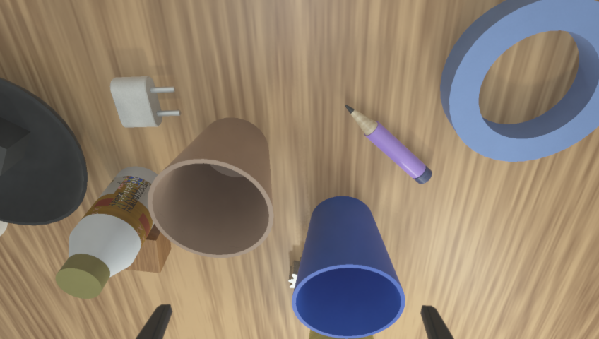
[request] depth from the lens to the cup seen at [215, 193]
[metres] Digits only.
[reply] 0.313
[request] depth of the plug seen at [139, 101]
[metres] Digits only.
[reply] 0.283
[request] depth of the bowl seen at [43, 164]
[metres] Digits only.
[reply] 0.334
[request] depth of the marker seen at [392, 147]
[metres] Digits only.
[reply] 0.298
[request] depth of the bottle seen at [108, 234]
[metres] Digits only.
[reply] 0.271
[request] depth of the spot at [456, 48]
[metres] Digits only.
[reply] 0.263
